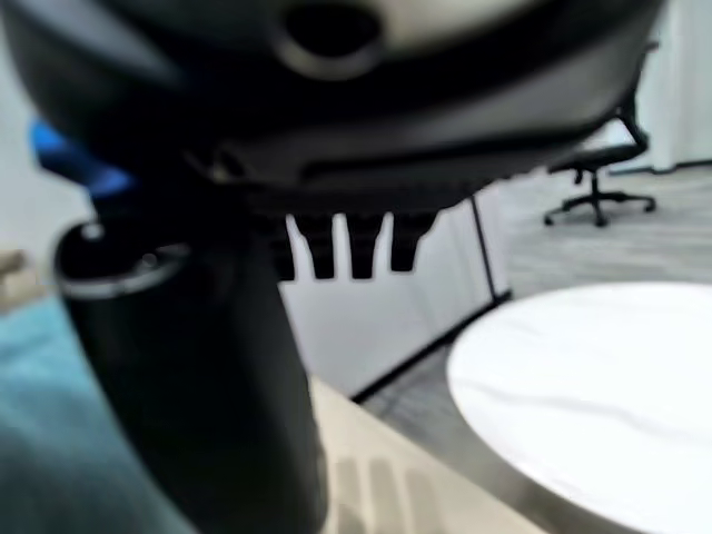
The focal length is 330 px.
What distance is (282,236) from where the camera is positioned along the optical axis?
3.84 inches

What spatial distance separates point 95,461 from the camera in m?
0.150

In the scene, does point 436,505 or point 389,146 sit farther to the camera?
point 436,505

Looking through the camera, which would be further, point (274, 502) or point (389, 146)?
point (274, 502)

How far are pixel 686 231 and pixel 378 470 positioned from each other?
1.841 metres

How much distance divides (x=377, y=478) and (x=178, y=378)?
20.4 cm

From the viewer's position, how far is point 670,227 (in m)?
1.489

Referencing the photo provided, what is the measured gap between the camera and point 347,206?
2.69 inches

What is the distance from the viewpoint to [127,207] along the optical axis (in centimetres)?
5.3

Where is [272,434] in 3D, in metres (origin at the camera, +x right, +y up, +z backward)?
(-0.016, -0.030, -0.065)

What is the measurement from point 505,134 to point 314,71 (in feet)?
0.097

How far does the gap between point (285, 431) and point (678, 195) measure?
8.115ft

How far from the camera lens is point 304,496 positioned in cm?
7.6

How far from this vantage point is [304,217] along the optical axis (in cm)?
9.0

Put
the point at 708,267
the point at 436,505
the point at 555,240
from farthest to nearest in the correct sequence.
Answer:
1. the point at 555,240
2. the point at 708,267
3. the point at 436,505

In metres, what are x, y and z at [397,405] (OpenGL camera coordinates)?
(0.129, -0.387, -1.024)

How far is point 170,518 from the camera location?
156 mm

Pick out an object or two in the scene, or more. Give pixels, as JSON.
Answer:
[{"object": "round table", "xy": [602, 378]}, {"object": "office chair", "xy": [607, 157]}]
